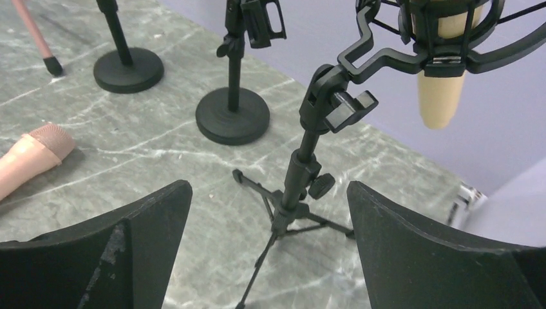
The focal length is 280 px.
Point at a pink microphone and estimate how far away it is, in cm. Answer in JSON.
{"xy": [37, 154], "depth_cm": 32.1}
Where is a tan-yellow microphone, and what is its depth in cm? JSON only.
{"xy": [434, 106], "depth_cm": 23.3}
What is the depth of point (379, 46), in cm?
39.1
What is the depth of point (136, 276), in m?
0.095
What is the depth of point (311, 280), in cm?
31.3
